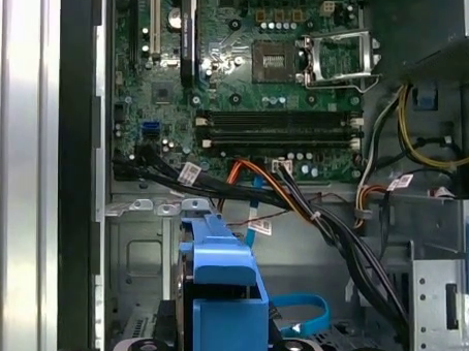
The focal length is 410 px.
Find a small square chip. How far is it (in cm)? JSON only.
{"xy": [274, 59], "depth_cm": 40.5}
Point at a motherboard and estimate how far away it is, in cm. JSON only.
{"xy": [214, 13], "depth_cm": 40.9}
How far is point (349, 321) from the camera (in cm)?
41.2
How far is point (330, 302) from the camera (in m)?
0.415
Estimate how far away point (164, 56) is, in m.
0.404
